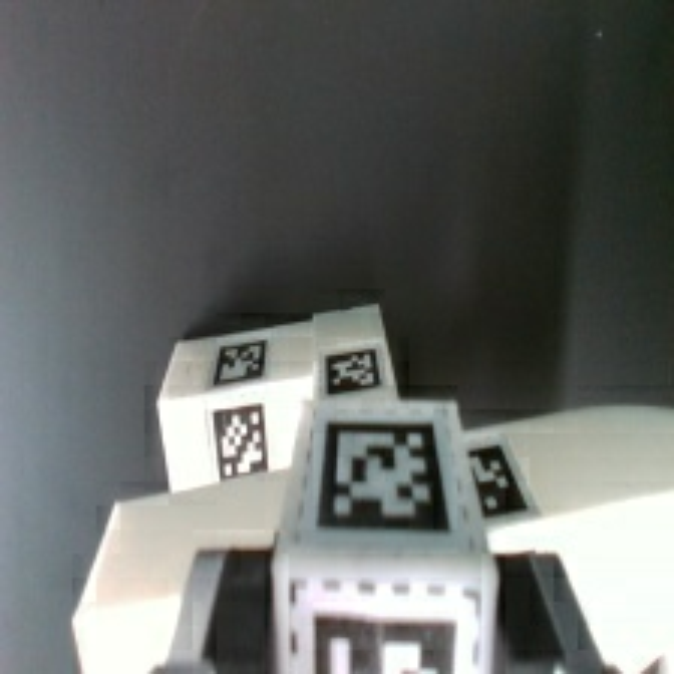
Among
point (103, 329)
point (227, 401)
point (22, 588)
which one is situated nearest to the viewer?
point (227, 401)

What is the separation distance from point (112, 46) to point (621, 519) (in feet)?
0.663

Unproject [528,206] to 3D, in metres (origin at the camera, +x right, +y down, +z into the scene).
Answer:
(0.085, -0.032, 0.216)

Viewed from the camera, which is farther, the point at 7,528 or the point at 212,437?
the point at 7,528

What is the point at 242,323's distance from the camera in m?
0.220

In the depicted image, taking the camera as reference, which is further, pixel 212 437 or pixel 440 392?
pixel 440 392

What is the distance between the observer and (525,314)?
22.7 centimetres

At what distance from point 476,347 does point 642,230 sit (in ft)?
0.266

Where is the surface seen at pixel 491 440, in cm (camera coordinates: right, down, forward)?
(4.8, 2.0, 15.1)

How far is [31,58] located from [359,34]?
0.133 metres

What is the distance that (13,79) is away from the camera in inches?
7.59

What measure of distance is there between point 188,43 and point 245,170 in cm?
3.6

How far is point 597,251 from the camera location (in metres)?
0.222

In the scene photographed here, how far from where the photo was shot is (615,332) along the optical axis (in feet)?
0.760

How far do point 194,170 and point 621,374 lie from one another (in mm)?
210

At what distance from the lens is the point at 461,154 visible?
8.27 inches

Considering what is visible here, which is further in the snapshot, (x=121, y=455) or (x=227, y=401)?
(x=121, y=455)

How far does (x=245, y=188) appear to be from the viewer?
0.207m

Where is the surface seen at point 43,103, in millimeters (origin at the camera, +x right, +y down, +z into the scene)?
(-122, -53, 195)

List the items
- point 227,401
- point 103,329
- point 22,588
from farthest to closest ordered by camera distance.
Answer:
point 22,588 > point 103,329 > point 227,401

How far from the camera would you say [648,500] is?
0.128 m

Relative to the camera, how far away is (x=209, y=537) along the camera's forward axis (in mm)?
138

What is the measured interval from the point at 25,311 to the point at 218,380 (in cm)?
9.1
